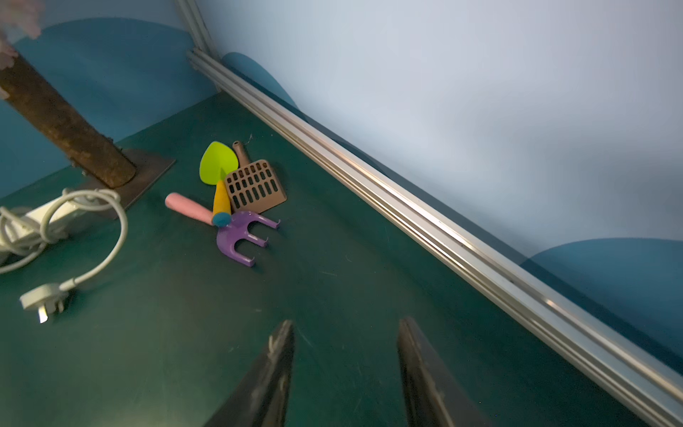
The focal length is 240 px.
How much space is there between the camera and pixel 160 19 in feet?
1.766

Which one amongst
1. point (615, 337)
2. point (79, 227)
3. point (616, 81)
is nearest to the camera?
point (616, 81)

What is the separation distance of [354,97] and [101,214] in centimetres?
48.9

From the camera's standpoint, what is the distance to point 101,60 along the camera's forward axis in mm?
504

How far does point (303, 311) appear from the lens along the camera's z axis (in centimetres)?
30.4

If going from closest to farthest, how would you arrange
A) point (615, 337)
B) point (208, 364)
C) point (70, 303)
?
point (615, 337), point (208, 364), point (70, 303)

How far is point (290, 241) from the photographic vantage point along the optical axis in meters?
0.367

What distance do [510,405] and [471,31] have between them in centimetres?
32.4

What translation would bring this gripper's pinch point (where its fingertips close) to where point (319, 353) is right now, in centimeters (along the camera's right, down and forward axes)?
(-2.7, 11.4, 18.0)

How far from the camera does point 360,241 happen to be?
358 millimetres

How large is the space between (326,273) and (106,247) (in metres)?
0.366

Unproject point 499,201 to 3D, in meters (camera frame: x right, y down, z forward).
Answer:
(0.166, 0.001, 0.252)

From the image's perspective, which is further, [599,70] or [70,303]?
[70,303]

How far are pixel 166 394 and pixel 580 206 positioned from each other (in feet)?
1.448

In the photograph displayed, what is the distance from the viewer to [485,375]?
0.824 feet

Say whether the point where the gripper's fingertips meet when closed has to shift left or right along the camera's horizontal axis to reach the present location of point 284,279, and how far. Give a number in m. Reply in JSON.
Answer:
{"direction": "left", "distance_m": 0.080}

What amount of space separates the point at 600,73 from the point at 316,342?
329mm

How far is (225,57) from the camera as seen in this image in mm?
596

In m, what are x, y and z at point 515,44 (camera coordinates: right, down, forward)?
(0.128, -0.107, 0.176)

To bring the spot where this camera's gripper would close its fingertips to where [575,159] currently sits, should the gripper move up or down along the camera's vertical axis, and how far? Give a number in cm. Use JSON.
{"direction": "up", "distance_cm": 7.9}

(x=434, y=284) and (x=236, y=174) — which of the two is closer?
(x=434, y=284)

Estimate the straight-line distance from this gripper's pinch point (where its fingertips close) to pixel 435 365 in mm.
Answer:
39

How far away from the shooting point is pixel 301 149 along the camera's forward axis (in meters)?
0.404

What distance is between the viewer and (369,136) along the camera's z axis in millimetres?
356

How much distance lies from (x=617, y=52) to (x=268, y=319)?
1.233ft

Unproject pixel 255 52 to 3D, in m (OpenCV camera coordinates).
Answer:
(-0.173, -0.275, 0.476)

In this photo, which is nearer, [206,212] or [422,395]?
[422,395]
